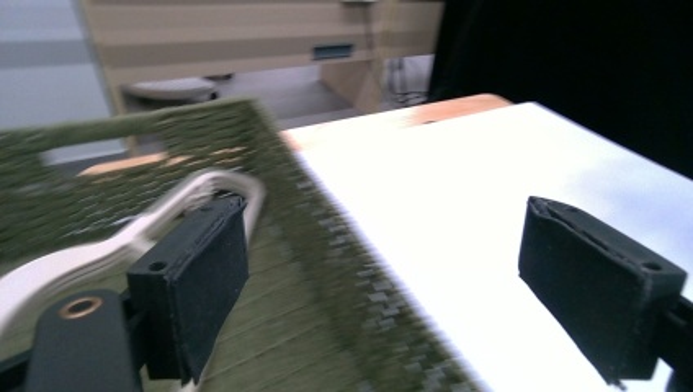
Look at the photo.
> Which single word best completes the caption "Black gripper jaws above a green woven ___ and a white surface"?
Basket
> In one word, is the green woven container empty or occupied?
Occupied
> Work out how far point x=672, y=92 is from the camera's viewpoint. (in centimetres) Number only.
86.7
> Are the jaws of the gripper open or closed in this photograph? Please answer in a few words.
The gripper is open.
